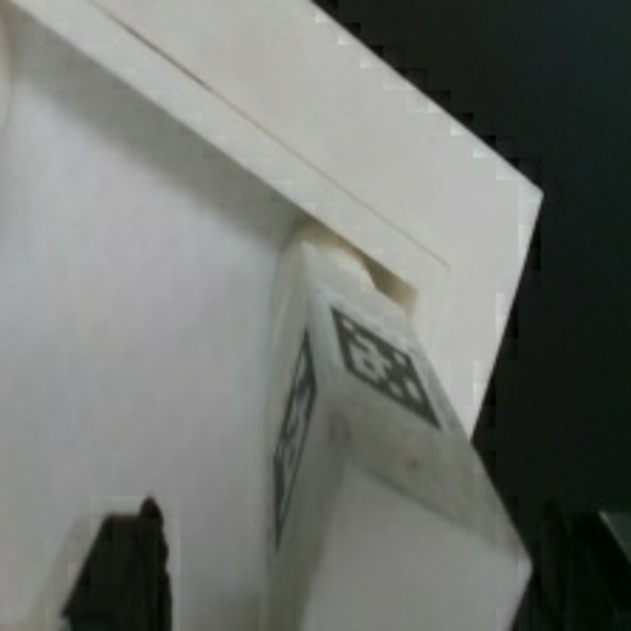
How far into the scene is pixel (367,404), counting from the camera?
Roughly 78 mm.
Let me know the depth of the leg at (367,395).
I'd say 80 mm.
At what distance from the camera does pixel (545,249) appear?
157 mm, roughly.
